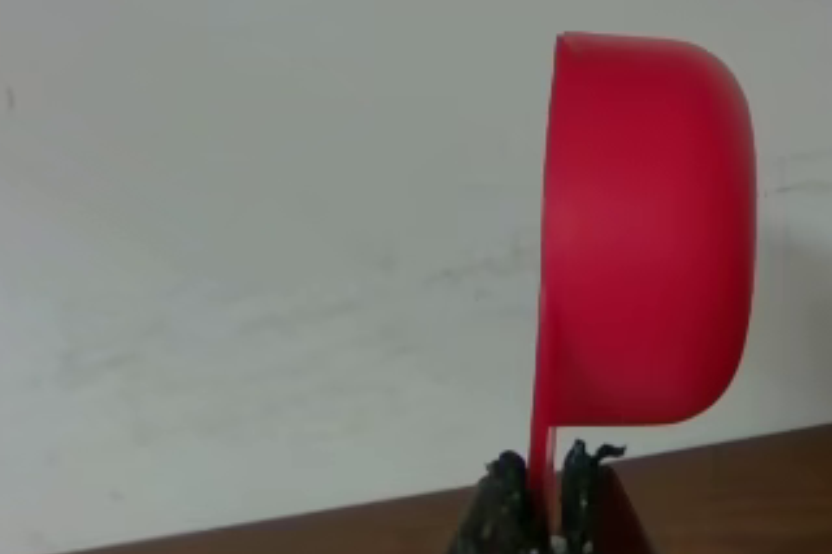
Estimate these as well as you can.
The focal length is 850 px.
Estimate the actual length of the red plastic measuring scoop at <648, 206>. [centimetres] 4.7 centimetres
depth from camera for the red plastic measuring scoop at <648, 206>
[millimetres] 93 millimetres
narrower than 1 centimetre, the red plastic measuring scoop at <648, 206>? no
